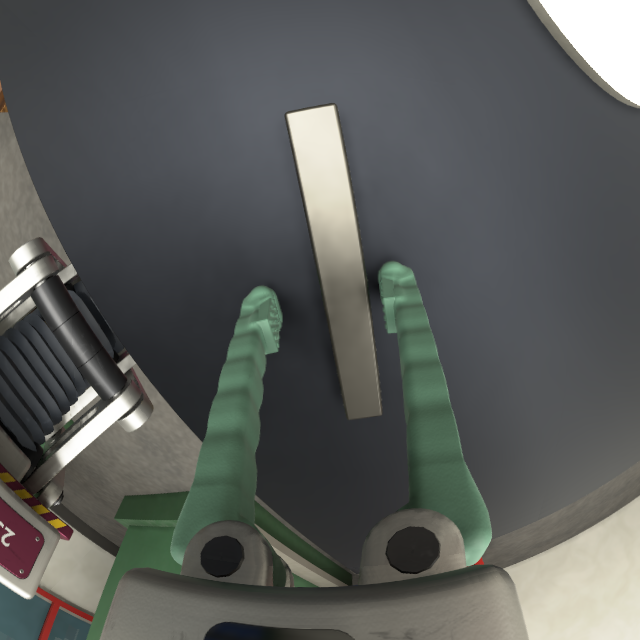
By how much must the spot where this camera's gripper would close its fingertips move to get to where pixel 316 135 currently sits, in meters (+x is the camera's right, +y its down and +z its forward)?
(-0.006, -0.068, -0.050)

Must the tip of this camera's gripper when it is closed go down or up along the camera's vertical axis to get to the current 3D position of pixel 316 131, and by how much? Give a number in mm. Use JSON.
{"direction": "up", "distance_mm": 69}

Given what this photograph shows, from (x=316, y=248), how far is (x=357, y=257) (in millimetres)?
20

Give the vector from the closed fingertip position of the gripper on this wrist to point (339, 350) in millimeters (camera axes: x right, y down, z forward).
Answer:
(6, 30, -1)

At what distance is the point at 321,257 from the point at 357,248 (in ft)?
0.058

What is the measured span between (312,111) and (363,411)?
17.0 centimetres

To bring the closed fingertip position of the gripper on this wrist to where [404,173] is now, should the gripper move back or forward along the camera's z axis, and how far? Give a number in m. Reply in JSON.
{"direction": "back", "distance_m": 0.028}

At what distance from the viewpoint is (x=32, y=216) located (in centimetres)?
88.0

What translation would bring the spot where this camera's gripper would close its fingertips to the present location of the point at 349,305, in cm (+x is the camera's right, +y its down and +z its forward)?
(1.0, 0.6, -1.3)

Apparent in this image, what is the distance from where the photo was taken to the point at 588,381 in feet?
0.669

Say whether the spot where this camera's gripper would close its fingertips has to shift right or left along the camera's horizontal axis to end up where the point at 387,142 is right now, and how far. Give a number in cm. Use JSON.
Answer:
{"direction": "right", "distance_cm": 2.9}

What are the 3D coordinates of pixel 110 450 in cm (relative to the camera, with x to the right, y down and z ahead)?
(-127.3, 79.3, 151.1)

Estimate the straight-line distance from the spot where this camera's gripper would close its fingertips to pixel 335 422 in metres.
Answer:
0.101

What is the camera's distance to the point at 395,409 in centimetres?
21.5

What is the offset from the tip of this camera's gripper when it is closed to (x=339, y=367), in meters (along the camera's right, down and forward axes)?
(0.006, 0.040, 0.005)

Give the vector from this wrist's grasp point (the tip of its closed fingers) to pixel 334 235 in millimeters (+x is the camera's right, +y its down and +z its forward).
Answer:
(2, -26, -29)

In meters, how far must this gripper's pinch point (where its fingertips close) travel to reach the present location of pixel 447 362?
0.092

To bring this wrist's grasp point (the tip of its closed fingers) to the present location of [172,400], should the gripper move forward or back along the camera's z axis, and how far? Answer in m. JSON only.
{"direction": "forward", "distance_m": 0.047}

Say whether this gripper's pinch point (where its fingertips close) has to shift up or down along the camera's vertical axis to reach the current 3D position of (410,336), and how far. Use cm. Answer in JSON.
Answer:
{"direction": "down", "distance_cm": 1.9}

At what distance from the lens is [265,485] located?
0.266 meters
